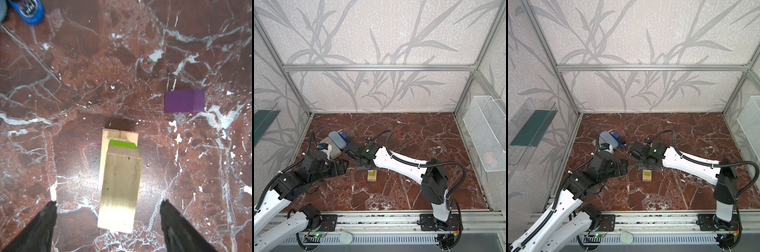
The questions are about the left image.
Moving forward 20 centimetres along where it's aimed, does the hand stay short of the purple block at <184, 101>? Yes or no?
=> No
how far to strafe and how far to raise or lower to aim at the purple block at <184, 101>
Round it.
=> Right by 11 centimetres; up by 3 centimetres
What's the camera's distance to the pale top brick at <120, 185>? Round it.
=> Roughly 11 centimetres
